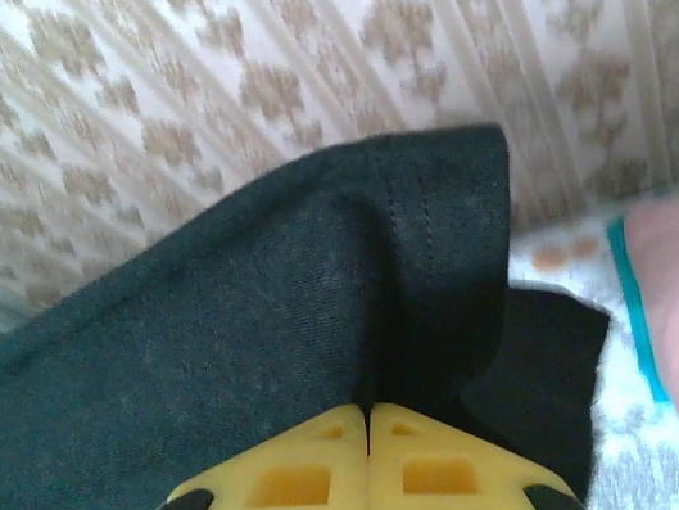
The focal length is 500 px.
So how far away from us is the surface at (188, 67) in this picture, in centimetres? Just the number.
48.5

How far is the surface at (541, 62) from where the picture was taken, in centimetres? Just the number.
44.8

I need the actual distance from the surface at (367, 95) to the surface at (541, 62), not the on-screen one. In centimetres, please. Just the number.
16.6

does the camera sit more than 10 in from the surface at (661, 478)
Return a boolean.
True

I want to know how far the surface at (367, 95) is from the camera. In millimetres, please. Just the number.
493

